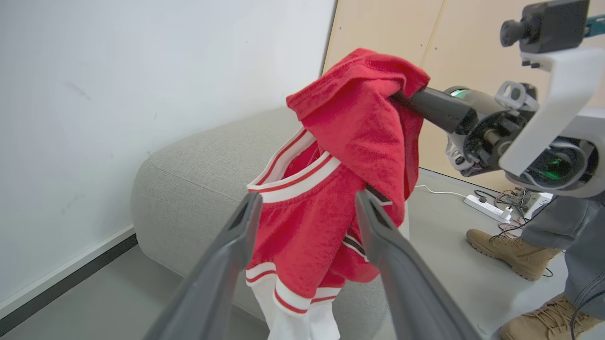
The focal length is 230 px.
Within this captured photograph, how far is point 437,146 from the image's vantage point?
1.488 metres

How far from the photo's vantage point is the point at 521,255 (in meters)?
0.798

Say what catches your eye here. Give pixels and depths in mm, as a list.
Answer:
- hanging clothing [331,189]: 162 mm
- white power strip [487,208]: 1193 mm

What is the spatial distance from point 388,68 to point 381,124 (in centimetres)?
5.5

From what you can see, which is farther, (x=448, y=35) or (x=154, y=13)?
(x=448, y=35)

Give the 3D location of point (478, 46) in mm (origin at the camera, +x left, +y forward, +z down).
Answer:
(-984, 1242, -748)

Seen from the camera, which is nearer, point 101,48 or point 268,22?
point 101,48

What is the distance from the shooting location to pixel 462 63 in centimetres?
130.1

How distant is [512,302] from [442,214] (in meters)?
0.475

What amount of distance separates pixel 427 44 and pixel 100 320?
1.837m

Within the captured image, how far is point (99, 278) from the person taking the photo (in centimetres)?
55.4

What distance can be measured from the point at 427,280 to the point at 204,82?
31.14 inches

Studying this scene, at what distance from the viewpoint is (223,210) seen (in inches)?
15.63

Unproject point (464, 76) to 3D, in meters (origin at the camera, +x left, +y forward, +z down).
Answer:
(-0.953, 1.321, -0.610)

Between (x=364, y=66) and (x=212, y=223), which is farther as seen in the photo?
(x=212, y=223)

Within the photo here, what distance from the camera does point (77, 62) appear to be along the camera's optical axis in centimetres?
39.8

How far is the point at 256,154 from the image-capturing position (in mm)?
488

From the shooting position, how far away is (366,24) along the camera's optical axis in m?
1.449
